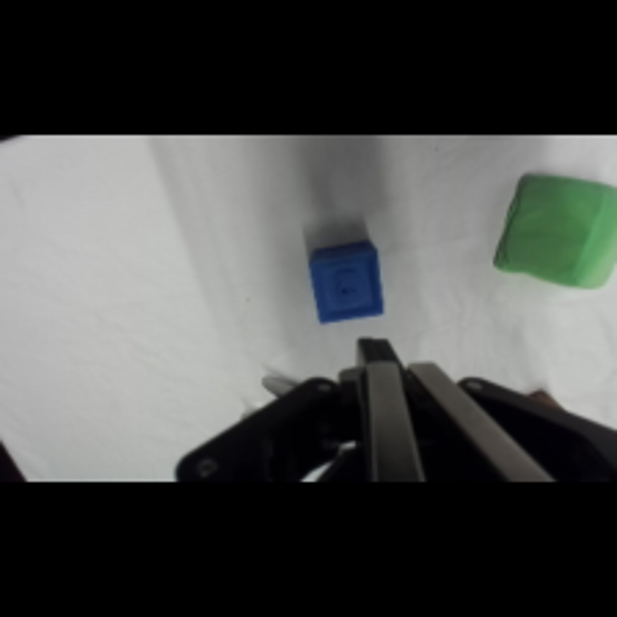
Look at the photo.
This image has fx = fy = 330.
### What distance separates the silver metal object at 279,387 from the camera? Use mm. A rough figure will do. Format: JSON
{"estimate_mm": 359}

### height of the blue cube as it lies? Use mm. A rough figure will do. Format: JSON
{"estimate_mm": 50}

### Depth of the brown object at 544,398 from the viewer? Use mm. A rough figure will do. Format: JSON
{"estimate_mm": 340}

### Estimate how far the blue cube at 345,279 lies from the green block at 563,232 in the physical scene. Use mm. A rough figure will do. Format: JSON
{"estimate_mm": 177}

